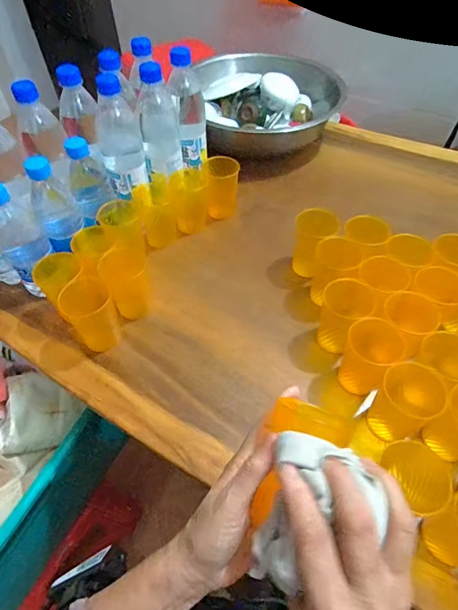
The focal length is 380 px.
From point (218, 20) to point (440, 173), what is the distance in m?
1.222

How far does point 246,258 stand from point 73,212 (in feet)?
0.933

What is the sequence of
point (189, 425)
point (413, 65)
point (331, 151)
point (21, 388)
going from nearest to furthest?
point (189, 425), point (21, 388), point (331, 151), point (413, 65)

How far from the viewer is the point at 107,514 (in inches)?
29.79

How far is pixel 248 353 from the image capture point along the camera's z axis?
0.533m

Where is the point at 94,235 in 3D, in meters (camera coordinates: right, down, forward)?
(-0.198, -0.103, 0.564)

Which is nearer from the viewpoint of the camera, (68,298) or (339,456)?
(339,456)

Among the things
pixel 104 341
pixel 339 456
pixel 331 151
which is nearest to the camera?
pixel 339 456

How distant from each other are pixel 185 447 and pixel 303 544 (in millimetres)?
249

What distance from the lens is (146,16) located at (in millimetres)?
1573

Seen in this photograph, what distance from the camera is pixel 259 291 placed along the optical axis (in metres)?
0.619

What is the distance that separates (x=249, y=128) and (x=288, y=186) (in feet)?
0.502

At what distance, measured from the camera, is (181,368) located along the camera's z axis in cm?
51.3

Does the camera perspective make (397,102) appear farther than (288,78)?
Yes

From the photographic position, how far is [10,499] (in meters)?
0.574

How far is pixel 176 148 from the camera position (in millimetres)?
634

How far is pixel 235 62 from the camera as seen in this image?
2.892 ft

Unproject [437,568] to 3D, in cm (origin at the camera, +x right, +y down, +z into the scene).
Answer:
(21.0, 26.5, 38.5)

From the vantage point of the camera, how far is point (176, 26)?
5.216ft

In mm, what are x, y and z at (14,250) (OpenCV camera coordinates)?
(-309, -78, 551)

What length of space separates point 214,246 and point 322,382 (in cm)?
30.4

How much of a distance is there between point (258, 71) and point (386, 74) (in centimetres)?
67.7
